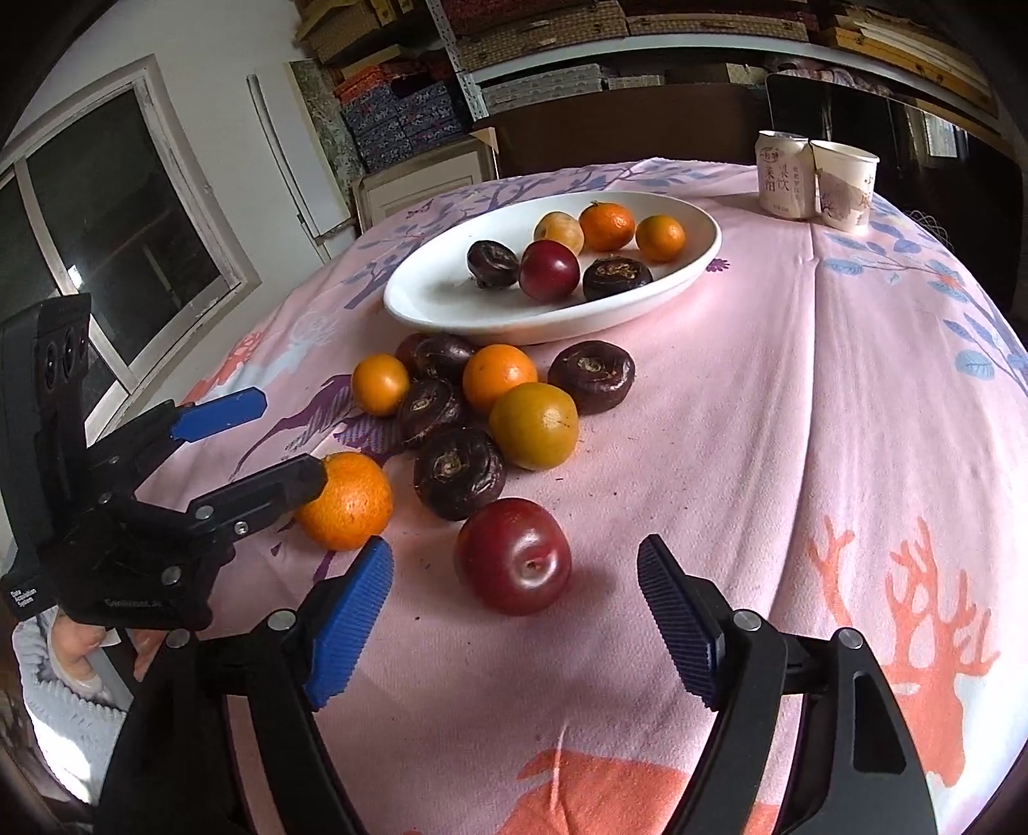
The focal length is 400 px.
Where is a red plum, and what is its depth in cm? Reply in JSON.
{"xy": [514, 556], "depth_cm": 11.4}
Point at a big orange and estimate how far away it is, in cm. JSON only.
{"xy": [347, 501], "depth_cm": 15.0}
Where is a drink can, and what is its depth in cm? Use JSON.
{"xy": [781, 173], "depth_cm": 25.1}
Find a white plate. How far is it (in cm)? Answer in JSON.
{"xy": [425, 298], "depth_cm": 29.8}
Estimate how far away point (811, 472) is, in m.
0.13
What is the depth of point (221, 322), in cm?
101.8
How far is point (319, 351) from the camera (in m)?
0.34
